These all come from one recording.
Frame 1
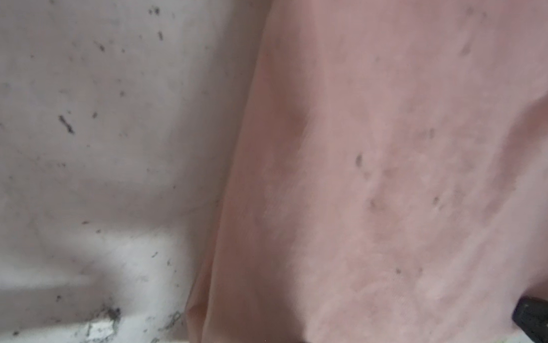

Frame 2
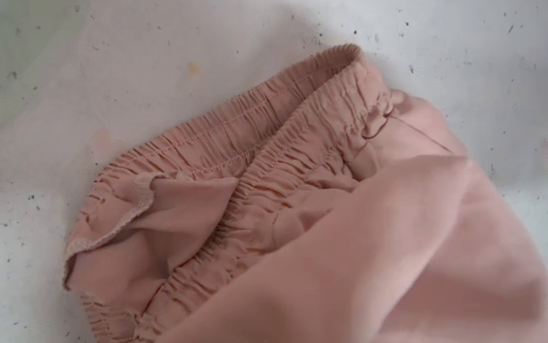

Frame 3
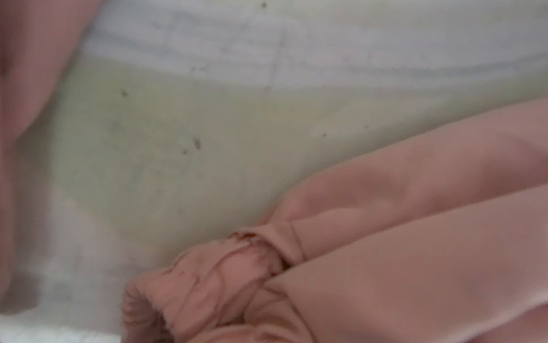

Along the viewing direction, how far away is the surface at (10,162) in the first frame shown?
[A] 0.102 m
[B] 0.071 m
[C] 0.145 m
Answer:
B
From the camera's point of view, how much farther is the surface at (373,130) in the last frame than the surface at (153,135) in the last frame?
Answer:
0.022 m.
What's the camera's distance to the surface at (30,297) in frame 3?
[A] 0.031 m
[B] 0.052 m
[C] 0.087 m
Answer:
C
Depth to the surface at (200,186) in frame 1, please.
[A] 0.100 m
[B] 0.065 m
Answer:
A
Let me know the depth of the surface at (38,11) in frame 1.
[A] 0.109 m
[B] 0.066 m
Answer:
B
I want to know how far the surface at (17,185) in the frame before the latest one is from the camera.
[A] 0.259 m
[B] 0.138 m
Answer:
B
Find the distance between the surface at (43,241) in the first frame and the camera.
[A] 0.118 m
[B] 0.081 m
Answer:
B
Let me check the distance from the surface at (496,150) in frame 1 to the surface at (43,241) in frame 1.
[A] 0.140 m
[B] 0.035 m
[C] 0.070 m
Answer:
A
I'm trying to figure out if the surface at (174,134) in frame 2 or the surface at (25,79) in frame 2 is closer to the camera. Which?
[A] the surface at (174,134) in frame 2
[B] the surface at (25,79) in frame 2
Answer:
B
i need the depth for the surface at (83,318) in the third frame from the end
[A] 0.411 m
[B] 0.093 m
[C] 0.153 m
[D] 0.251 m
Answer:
B
